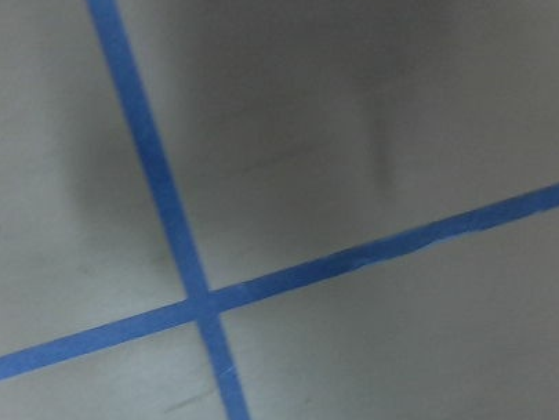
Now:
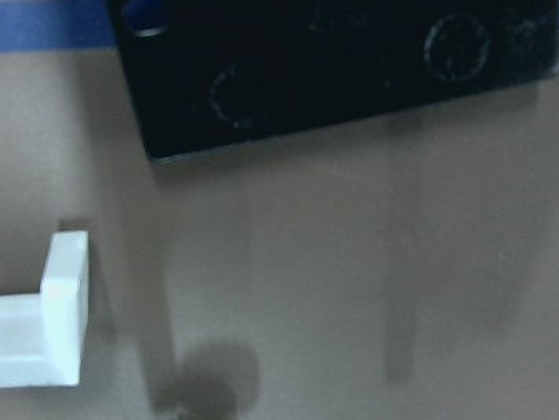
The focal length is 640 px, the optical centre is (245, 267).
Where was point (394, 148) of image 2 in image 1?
out of view
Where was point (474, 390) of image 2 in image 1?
out of view
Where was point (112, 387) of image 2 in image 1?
out of view
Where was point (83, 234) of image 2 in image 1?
out of view
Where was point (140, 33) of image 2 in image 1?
out of view
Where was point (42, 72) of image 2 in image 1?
out of view
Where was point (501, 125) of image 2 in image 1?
out of view
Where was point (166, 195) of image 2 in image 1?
out of view
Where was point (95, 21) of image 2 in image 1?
out of view
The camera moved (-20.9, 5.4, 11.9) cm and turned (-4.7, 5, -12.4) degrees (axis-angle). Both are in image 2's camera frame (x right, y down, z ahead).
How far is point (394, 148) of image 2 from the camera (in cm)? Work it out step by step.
In image 1: out of view, so can't triangulate
Depth by eye ≈ 14.8 cm
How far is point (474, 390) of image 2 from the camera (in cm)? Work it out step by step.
In image 1: out of view, so can't triangulate
Depth by eye ≈ 17.8 cm
